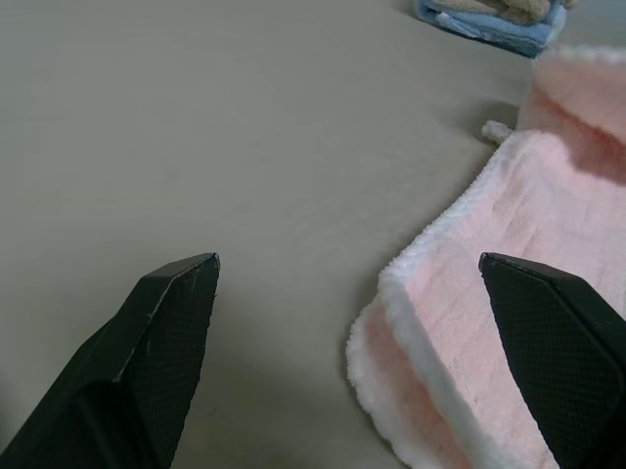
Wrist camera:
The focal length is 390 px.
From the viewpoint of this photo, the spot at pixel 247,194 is 19.4 centimetres away.
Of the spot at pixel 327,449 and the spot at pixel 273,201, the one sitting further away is the spot at pixel 273,201.
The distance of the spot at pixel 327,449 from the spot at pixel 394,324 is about 5.0 centimetres.
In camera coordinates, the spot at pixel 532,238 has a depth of 19.3 centimetres.
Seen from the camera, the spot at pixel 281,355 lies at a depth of 13.6 centimetres.
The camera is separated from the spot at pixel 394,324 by 14.5 centimetres.
